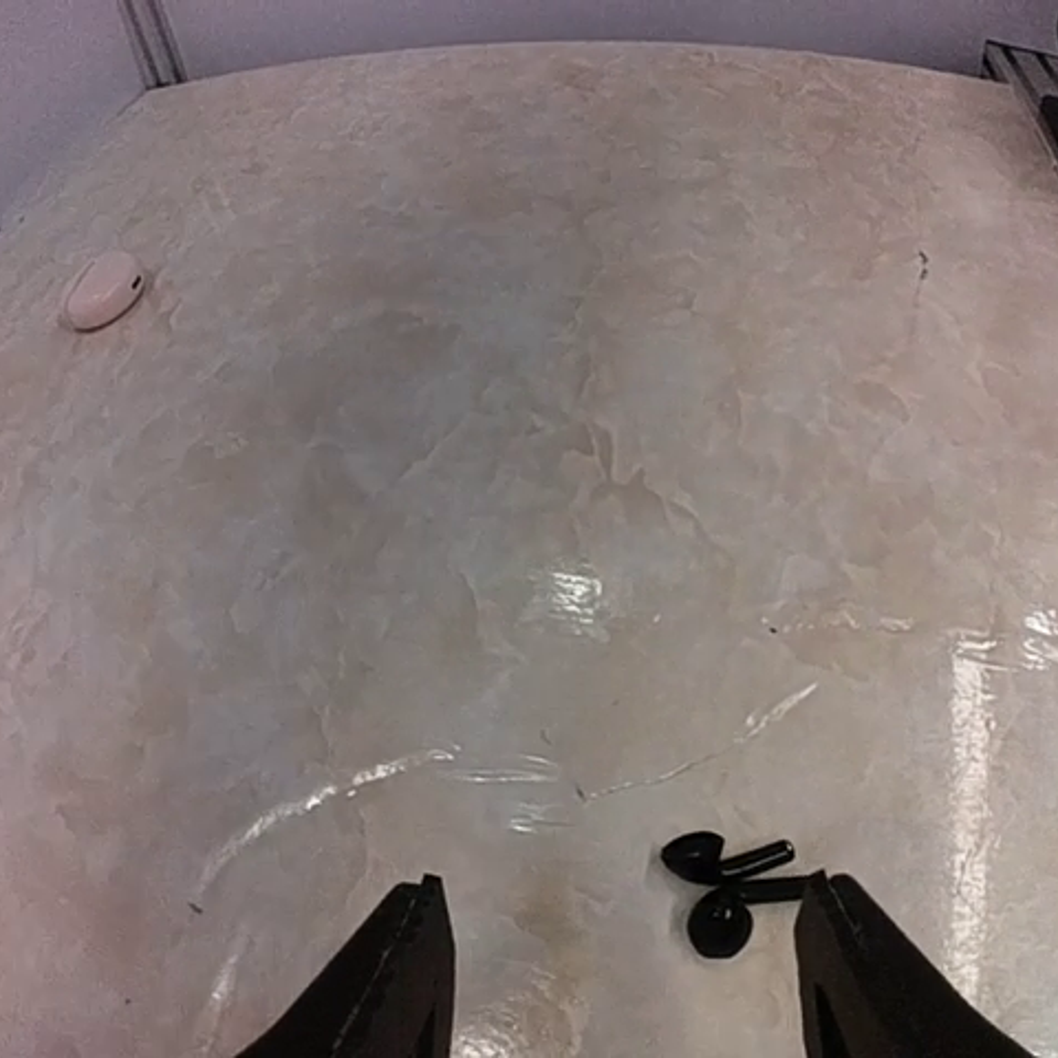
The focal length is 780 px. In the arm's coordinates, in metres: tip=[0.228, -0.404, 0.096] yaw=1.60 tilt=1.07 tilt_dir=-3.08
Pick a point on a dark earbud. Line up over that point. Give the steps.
Dark earbud: at (691, 858)
Going straight down, the gripper lands at: (646, 958)
Error right in the picture ≈ 0.012 m
Error up in the picture ≈ 0.025 m
Picture right, in the arm's axes = (cos(yaw), sin(yaw)) = (cos(1.60), sin(1.60)) = (-0.029, 1.000)
Picture up, in the arm's axes = (-sin(yaw), cos(yaw)) = (-1.000, -0.029)
Move = error right × picture right + error up × picture up = 0.012 × (-0.029, 1.000) + 0.025 × (-1.000, -0.029) = (-0.025, 0.011) m
Target = tip + move = (0.228, -0.404) + (-0.025, 0.011) = (0.203, -0.393) m
Distance to move = √((-0.025)² + 0.011²) = 0.027 m
Lined up before the move (within 0.02 m)? 0.027 ≥ 0.02, so no
